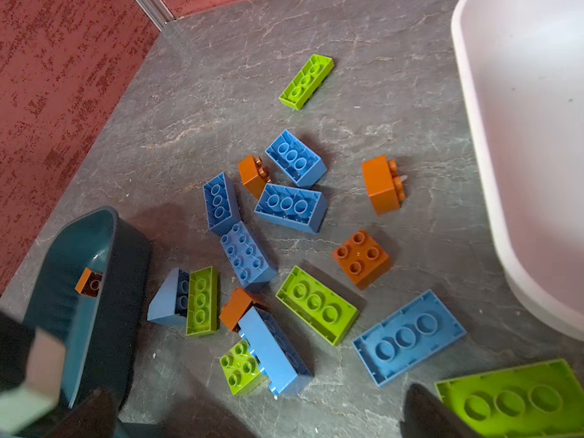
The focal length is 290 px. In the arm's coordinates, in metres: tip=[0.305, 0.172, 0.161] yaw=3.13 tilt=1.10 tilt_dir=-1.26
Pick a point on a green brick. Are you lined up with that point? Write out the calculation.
Green brick: pixel (522, 403)
Where the gripper would land if lowered vertically: (363, 413)
Offset right in the picture: about 0.087 m
Offset up in the picture: about 0.002 m
Picture right, in the arm's axes = (cos(yaw), sin(yaw)) = (cos(3.13), sin(3.13)) = (-1.000, 0.012)
Picture up, in the arm's axes = (-sin(yaw), cos(yaw)) = (-0.012, -1.000)
Move = offset right * picture right + offset up * picture up = 0.087 * (-1.000, 0.012) + 0.002 * (-0.012, -1.000) = (-0.087, -0.001) m
Target = tip + move = (0.305, 0.172) + (-0.087, -0.001) = (0.218, 0.171) m
Length of the move = sqrt((-0.087)^2 + (-0.001)^2) = 0.087 m
Lined up (within 0.02 m)? 0.087 >= 0.02, so no
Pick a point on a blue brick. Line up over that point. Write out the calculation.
Blue brick: pixel (421, 329)
Where the gripper would land if lowered vertically: (363, 413)
Offset right in the picture: about 0.049 m
Offset up in the picture: about 0.045 m
Picture right, in the arm's axes = (cos(yaw), sin(yaw)) = (cos(3.13), sin(3.13)) = (-1.000, 0.012)
Picture up, in the arm's axes = (-sin(yaw), cos(yaw)) = (-0.012, -1.000)
Move = offset right * picture right + offset up * picture up = 0.049 * (-1.000, 0.012) + 0.045 * (-0.012, -1.000) = (-0.050, -0.044) m
Target = tip + move = (0.305, 0.172) + (-0.050, -0.044) = (0.255, 0.128) m
Length of the move = sqrt((-0.050)^2 + (-0.044)^2) = 0.067 m
Lined up before moving (within 0.02 m)? 0.067 >= 0.02, so no
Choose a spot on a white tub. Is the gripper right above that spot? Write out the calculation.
White tub: pixel (569, 51)
Where the gripper would land if lowered vertically: (363, 413)
Offset right in the picture: about 0.193 m
Offset up in the picture: about 0.211 m
Picture right, in the arm's axes = (cos(yaw), sin(yaw)) = (cos(3.13), sin(3.13)) = (-1.000, 0.012)
Picture up, in the arm's axes = (-sin(yaw), cos(yaw)) = (-0.012, -1.000)
Move = offset right * picture right + offset up * picture up = 0.193 * (-1.000, 0.012) + 0.211 * (-0.012, -1.000) = (-0.196, -0.209) m
Target = tip + move = (0.305, 0.172) + (-0.196, -0.209) = (0.109, -0.037) m
Length of the move = sqrt((-0.196)^2 + (-0.209)^2) = 0.287 m
Lined up (within 0.02 m)? 0.287 >= 0.02, so no
